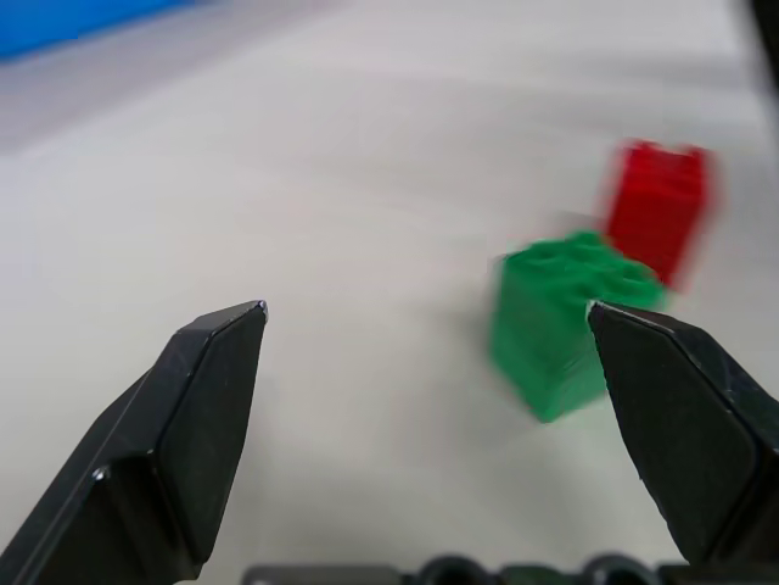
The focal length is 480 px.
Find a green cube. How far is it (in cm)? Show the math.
Location: (544, 352)
Endpoints: (515, 384), (606, 244)
Apparent span = sqrt((606 - 515)**2 + (384 - 244)**2) = 167 px
Real span ~ 4.6 cm
Distance from the camera = focal length * real span / apparent span = 480 * 4.6 / 167 = 13.2 cm
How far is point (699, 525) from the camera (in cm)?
6.8
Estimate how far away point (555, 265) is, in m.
0.127
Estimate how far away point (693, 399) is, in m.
0.069
